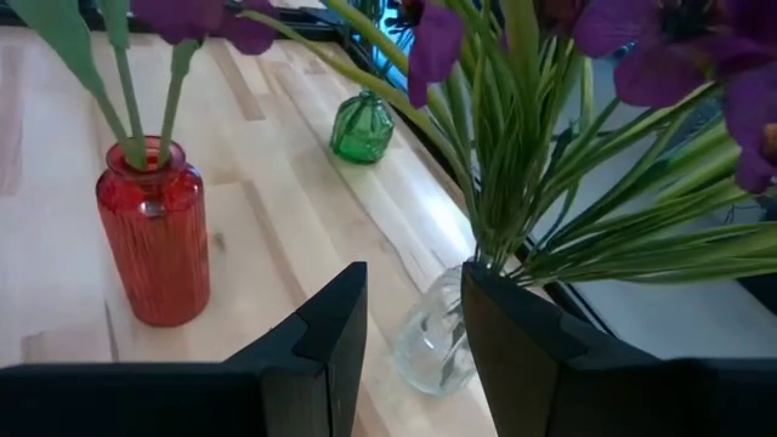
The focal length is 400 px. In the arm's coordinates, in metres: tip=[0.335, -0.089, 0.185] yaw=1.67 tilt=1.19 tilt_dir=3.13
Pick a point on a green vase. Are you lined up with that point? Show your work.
Green vase: at (362, 128)
Spot straight below the gripper: below the image
Error right in the image ≈ 0.000 m
Error up in the image ≈ 0.312 m
Image right, in the arm's axes = (cos(yaw), sin(yaw)) = (cos(1.67), sin(1.67)) = (-0.099, 0.995)
Image up, in the arm's axes = (-sin(yaw), cos(yaw)) = (-0.995, -0.099)
Move = error right × image right + error up × image up = 0.000 × (-0.099, 0.995) + 0.312 × (-0.995, -0.099) = (-0.310, -0.031) m
Goal = tip + move = (0.335, -0.089) + (-0.310, -0.031) = (0.025, -0.120) m
Length of the move = √((-0.310)² + (-0.031)²) = 0.312 m
Lined up (within 0.02 m)? 0.312 ≥ 0.02, so no
